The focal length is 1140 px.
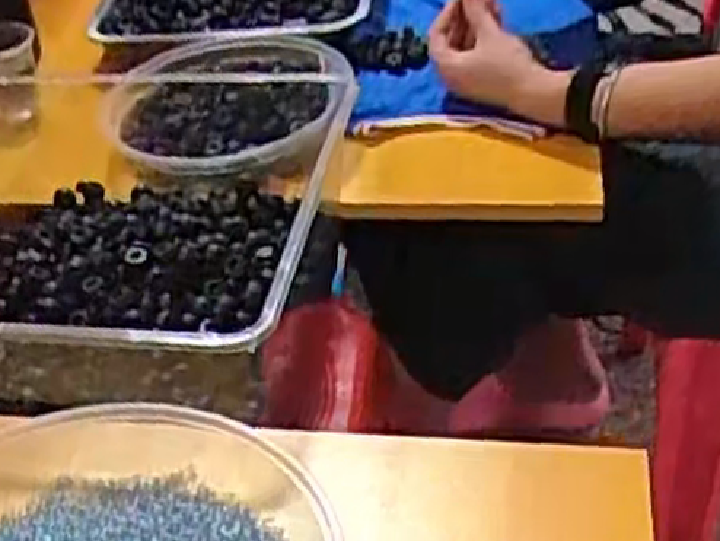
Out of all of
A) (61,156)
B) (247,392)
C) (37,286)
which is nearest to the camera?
(247,392)

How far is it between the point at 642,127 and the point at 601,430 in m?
0.562

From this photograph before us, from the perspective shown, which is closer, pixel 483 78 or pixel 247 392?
pixel 247 392

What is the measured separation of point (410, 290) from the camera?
105.7cm

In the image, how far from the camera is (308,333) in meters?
0.773

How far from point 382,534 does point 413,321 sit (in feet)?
1.682

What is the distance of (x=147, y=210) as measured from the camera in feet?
2.674

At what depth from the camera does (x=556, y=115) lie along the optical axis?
929mm

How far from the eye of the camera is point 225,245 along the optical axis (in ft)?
2.550

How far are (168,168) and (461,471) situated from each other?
1.315 feet

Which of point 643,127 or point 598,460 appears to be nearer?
point 598,460

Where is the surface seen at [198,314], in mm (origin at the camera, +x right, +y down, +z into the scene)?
(-104, 28, 730)

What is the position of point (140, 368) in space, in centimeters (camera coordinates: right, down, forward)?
(-13.3, 5.9, 68.5)

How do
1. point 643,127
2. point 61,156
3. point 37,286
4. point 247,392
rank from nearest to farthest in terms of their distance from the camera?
point 247,392
point 37,286
point 643,127
point 61,156

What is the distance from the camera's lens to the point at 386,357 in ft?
3.448

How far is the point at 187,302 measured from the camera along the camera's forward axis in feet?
2.400

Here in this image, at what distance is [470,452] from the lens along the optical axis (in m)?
0.591

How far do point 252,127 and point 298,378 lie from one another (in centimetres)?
27.0

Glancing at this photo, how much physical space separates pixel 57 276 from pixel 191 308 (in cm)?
9.8

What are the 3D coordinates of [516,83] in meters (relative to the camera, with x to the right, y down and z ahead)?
(0.123, -0.147, 0.938)

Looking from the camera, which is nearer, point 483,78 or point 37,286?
point 37,286

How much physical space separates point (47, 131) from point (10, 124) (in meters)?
0.033

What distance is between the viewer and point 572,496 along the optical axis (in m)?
0.596
